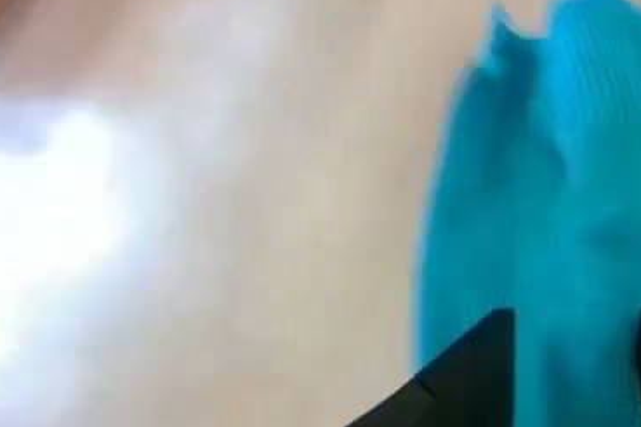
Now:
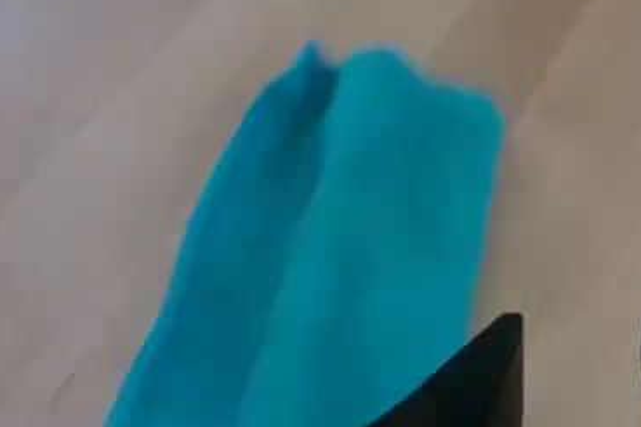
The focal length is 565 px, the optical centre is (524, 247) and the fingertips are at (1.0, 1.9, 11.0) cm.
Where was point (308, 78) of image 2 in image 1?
[506, 55]
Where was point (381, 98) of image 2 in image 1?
[601, 50]
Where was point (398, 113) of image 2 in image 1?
[628, 64]
